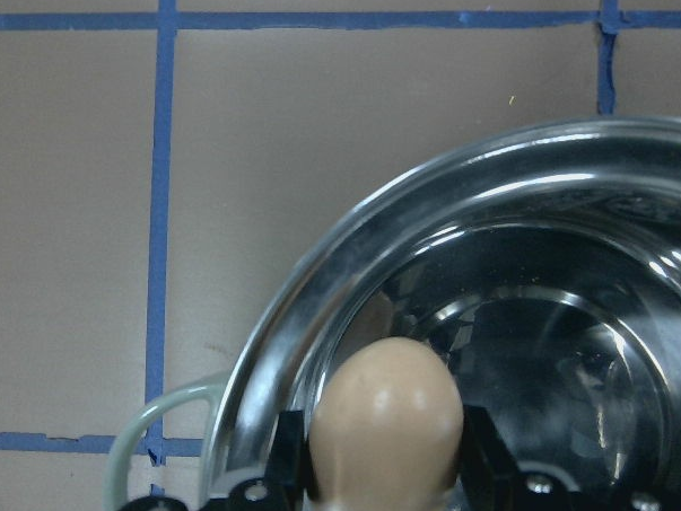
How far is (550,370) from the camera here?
25.1 cm

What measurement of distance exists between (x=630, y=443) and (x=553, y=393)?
4.1 centimetres

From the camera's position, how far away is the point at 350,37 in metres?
0.289

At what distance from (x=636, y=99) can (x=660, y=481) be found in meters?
0.193

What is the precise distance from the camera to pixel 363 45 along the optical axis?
0.289 m

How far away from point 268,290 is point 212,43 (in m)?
0.142

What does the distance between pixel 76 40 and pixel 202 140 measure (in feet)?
0.307

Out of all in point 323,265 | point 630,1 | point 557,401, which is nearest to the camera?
point 323,265

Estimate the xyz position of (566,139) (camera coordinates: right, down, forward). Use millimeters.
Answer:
(67, -35, 156)

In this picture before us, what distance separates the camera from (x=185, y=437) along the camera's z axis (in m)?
0.289

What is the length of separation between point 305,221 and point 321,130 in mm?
51

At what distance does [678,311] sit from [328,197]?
173mm

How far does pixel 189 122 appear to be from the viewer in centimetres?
29.2

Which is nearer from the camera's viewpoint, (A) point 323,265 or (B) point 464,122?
(A) point 323,265

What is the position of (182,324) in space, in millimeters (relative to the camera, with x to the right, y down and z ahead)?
(-88, 38, 290)

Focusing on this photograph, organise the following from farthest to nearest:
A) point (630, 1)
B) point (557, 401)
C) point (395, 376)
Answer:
point (630, 1) > point (557, 401) > point (395, 376)

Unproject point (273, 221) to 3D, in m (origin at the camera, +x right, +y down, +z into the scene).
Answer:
(-0.037, -0.019, 0.289)

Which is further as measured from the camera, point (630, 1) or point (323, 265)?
point (630, 1)

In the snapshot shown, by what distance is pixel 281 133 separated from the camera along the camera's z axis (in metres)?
0.290

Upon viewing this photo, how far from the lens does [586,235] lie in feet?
0.698

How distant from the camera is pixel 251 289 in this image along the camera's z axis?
0.948 ft

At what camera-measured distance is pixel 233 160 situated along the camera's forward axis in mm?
291

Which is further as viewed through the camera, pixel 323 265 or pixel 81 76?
pixel 81 76
